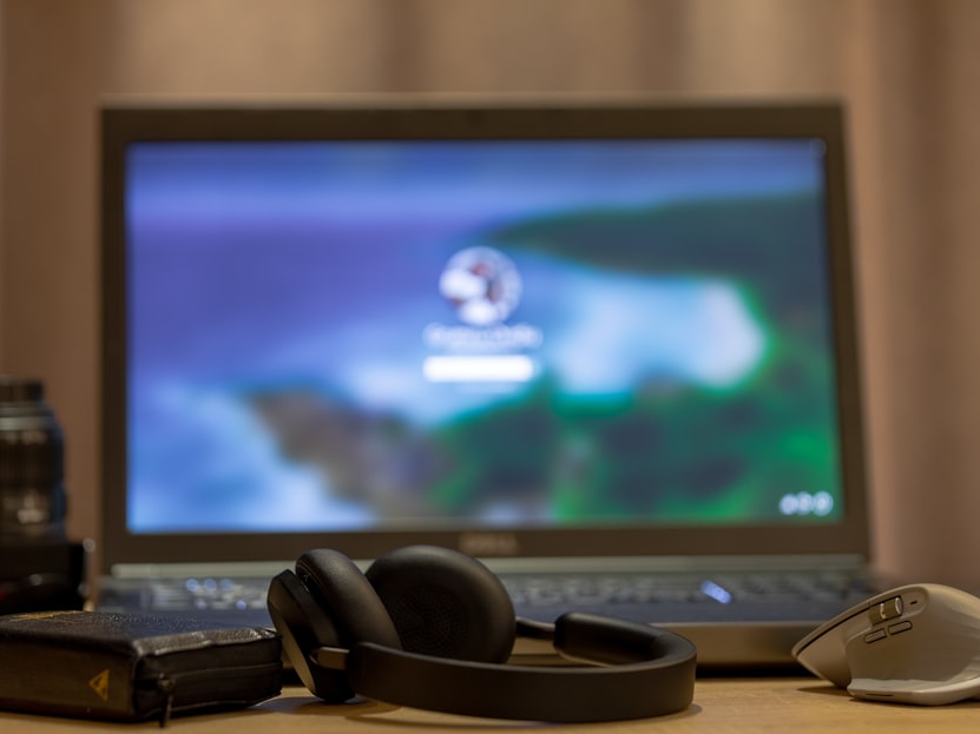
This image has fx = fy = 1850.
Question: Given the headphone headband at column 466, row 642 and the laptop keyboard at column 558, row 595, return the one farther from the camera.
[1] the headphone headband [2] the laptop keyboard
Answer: 2

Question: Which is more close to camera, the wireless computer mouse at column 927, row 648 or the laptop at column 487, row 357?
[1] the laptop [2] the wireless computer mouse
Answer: 2

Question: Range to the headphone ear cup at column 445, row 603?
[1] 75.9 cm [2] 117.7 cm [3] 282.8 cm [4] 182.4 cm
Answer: 1

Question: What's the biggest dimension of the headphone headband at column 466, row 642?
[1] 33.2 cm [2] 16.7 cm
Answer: 2

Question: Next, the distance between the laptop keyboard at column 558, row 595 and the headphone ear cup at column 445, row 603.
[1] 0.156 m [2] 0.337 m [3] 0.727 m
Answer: 1

